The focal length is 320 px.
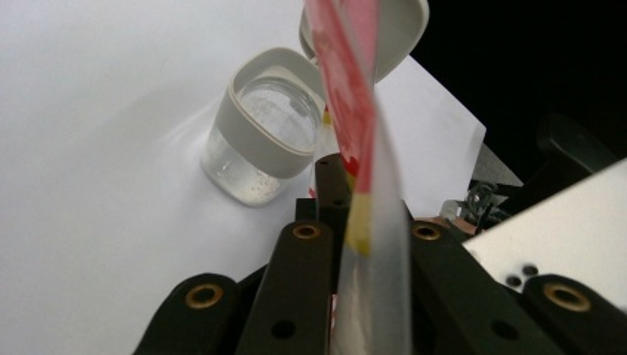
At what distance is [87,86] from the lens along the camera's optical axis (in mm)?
255

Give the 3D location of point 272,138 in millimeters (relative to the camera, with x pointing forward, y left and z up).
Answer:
(189, 24, 23)

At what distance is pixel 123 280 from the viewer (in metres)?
0.215

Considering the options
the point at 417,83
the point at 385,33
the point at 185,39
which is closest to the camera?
the point at 385,33

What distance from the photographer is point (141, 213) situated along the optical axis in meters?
0.236

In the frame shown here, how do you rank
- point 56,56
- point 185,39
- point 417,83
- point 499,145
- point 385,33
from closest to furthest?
point 385,33
point 56,56
point 185,39
point 417,83
point 499,145

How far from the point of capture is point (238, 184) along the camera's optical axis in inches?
9.66

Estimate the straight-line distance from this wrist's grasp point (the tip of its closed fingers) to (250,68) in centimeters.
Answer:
13.2

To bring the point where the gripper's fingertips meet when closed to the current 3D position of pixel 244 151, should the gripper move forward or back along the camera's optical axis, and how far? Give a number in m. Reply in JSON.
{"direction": "forward", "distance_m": 0.096}

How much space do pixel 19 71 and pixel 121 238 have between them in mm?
149

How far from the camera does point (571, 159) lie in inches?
15.37

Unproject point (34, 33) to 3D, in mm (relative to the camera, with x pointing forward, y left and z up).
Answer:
(253, 221, 115)

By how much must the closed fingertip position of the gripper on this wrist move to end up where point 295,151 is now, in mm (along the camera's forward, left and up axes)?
(83, 21, 18)

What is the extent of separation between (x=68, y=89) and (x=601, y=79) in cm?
121.9

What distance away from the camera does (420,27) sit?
18.8 centimetres

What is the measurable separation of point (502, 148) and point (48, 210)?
141.1cm

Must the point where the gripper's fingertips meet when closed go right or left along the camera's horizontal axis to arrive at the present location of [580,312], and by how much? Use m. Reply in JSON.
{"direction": "right", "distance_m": 0.038}

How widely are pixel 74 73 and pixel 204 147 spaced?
0.115 m

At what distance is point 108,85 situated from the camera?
26.3 centimetres

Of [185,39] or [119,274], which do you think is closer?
[119,274]

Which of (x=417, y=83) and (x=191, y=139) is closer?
(x=191, y=139)

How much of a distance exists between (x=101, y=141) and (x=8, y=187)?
61 mm

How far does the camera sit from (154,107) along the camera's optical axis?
0.273 meters

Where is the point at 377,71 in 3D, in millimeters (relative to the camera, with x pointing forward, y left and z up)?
(220, -44, 73)

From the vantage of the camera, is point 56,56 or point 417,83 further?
point 417,83

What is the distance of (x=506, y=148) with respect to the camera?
125.9cm

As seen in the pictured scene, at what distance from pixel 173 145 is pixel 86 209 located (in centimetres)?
7.9
